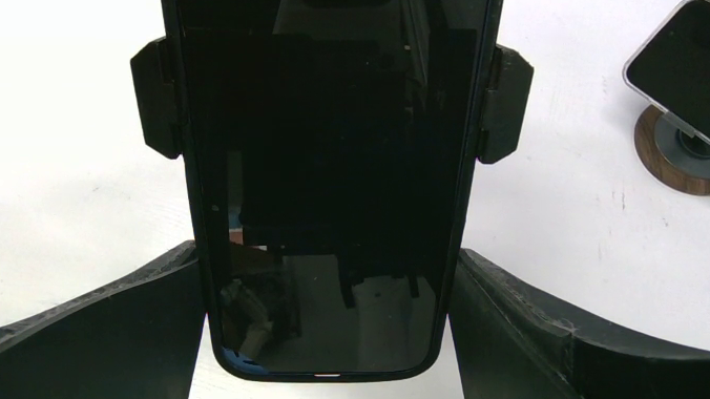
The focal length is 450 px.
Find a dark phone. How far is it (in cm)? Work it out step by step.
Location: (331, 65)
Opposite edges: (185, 162), (474, 162)
Apparent size = 474 − 185 = 289 px
True size ≈ 7.1 cm
Distance from the camera = focal length × true size ÷ apparent size = 450 × 7.1 ÷ 289 = 11.1 cm
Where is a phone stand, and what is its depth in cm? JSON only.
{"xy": [700, 170], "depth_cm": 36.9}
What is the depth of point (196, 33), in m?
0.098
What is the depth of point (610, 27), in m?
0.429
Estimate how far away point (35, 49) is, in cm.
48.9
